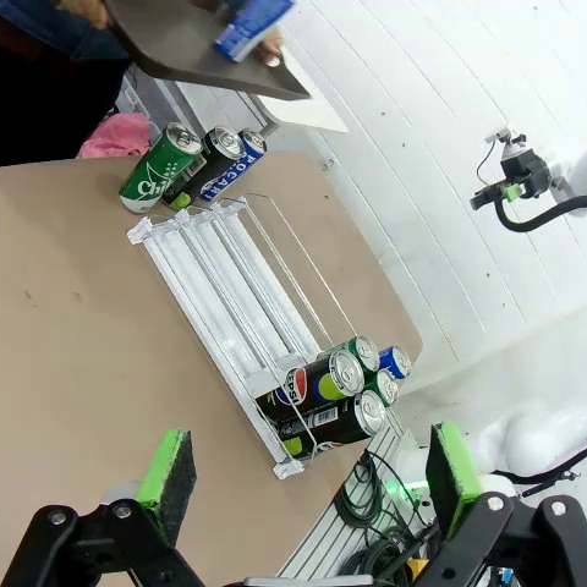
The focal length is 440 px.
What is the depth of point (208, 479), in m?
0.475
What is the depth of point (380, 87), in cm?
162.2
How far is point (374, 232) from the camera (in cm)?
185.1
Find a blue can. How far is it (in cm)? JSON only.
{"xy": [254, 143], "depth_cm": 62.3}
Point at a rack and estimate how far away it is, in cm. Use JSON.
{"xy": [261, 306], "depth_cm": 67.1}
